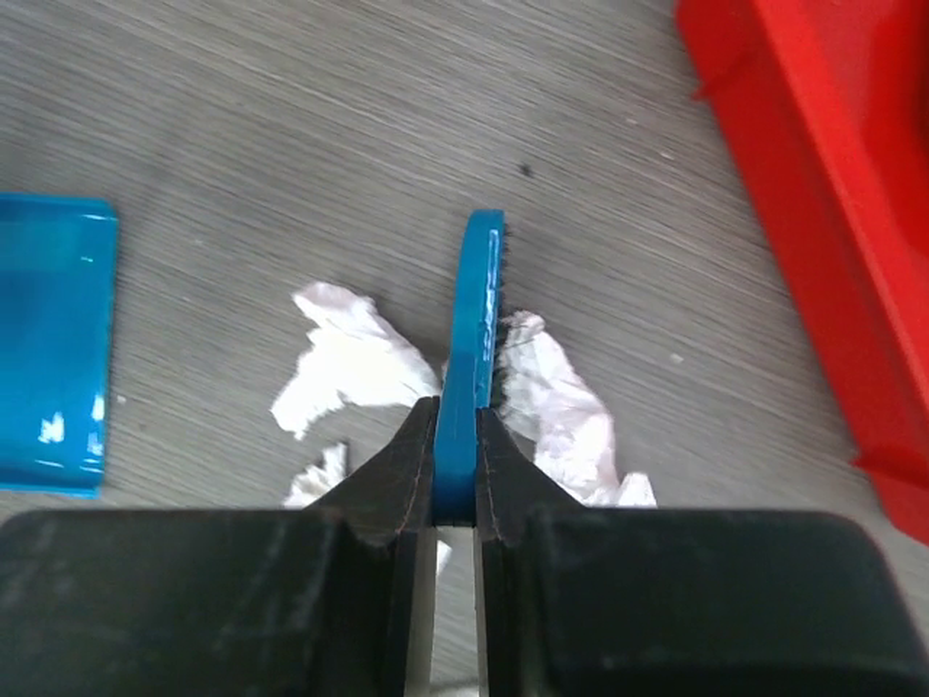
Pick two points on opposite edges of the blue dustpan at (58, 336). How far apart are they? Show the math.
Physical span ≈ 12.9 cm
Opposite edges: (58, 198), (58, 491)
Span in pixels = 491 − 198 = 293 px
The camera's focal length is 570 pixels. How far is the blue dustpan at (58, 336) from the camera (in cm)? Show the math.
Distance = focal length × physical span ÷ span in pixels = 570 × 12.9 ÷ 293 = 25.1 cm
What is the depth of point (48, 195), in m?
0.24
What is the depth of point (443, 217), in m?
0.25
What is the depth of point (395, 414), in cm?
25.4
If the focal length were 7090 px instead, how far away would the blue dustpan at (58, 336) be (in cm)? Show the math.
Distance = focal length × physical span ÷ span in pixels = 7090 × 12.9 ÷ 293 = 312.2 cm
